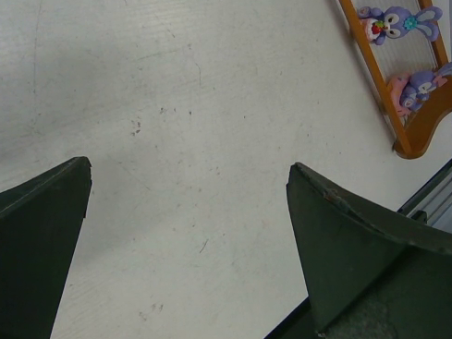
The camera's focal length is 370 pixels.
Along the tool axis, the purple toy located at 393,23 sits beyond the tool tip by 27.4 cm.
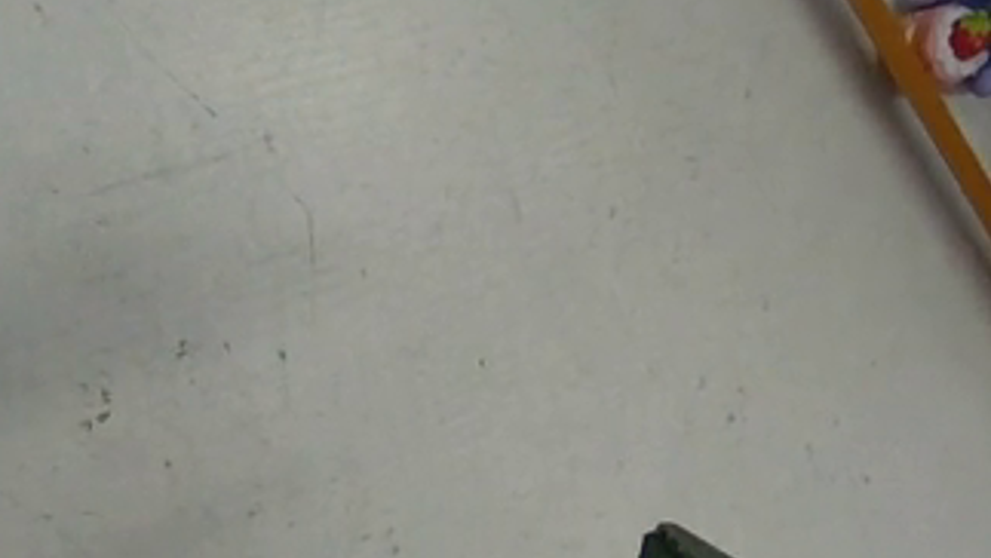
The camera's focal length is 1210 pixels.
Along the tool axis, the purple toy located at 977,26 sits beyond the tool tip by 27.2 cm.
